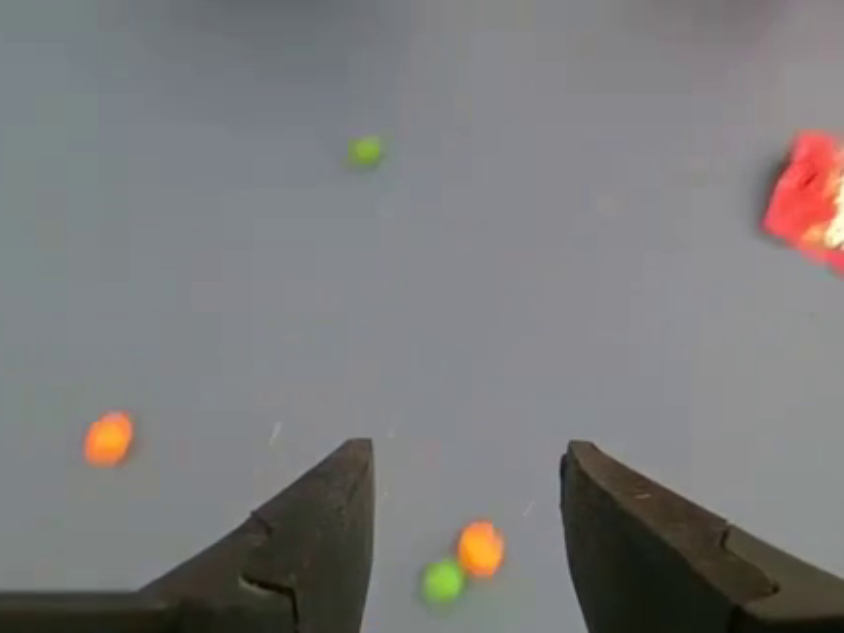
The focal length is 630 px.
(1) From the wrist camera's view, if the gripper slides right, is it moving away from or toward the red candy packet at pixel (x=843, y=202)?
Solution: toward
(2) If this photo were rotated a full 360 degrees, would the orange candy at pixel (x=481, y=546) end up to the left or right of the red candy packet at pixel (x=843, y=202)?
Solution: left
